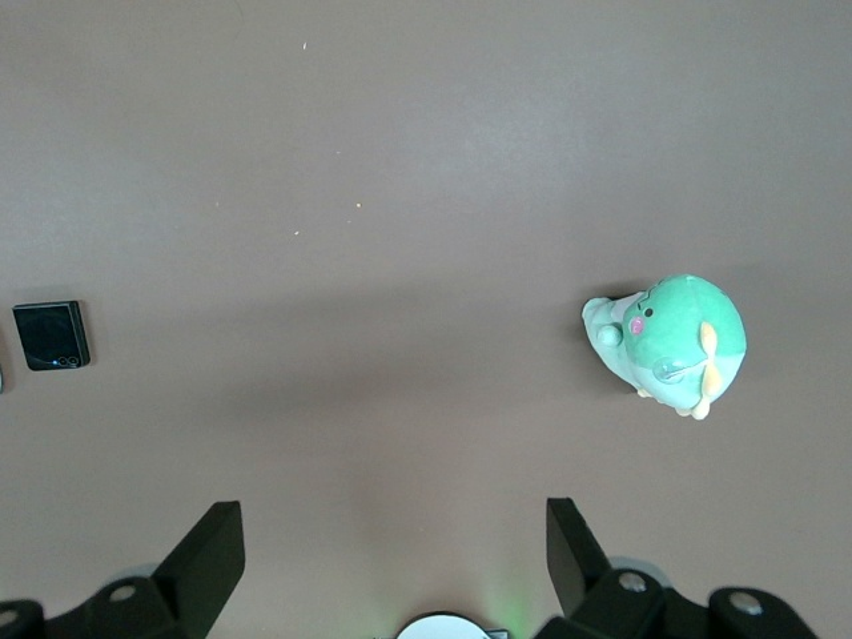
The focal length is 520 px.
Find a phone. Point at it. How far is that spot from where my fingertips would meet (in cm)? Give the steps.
Where the fingertips would meet: at (395, 509), depth ≈ 16.4 cm
Phone: at (52, 334), depth ≈ 62.4 cm
Forward = object depth − fingertip depth = 62.4 − 16.4 = 46.0 cm
Right of the fingertips ≈ -45.0 cm
Down from the fingertips ≈ -4.4 cm
Straight-line distance = √(forward² + right² + down²) = √(46.0² + (-45.0)² + (-4.4)²) = 64.5 cm
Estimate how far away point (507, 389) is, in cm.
63.9
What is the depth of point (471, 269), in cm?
61.0
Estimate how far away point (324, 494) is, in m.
0.68
